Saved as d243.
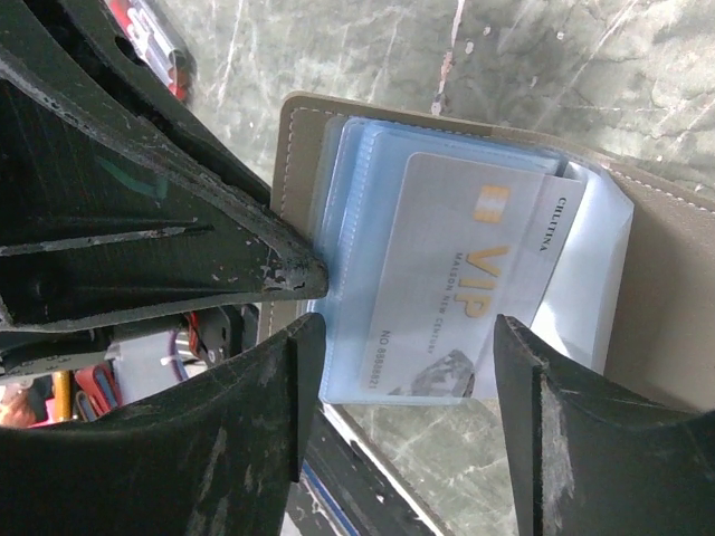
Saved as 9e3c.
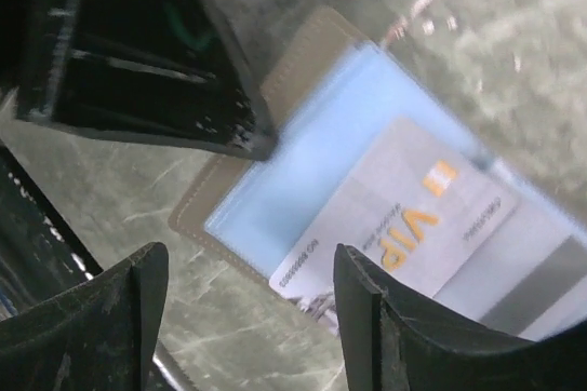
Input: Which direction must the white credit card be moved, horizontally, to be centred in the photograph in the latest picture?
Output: Left
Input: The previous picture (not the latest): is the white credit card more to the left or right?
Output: Right
